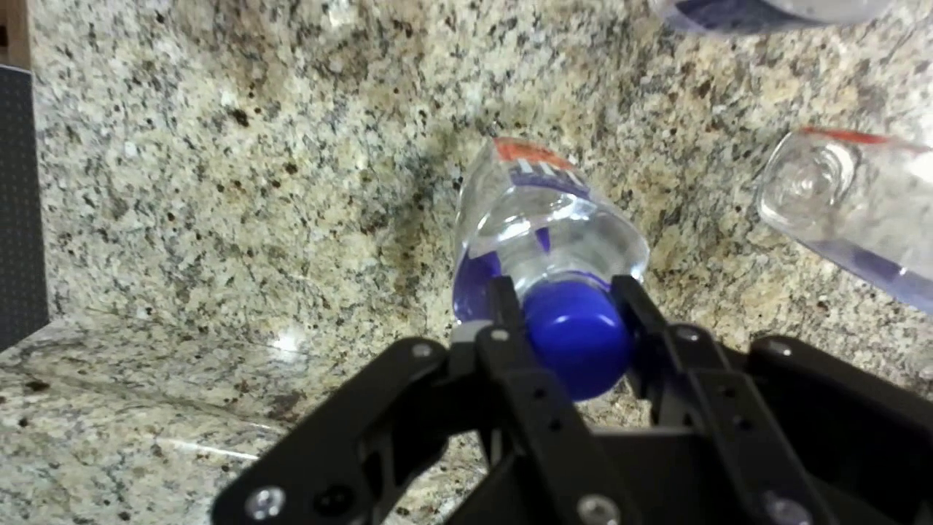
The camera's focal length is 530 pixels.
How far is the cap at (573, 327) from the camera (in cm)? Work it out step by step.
True span ≈ 3.3 cm
Opposite edges: (548, 282), (608, 389)
Span in the image = √((608 − 548)² + (389 − 282)²) = 123 px
Distance from the camera = focal length × true span ÷ span in the image = 530 × 3.3 ÷ 123 = 14.2 cm
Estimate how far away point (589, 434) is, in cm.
8.5
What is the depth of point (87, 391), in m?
0.290
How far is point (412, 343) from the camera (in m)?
0.121
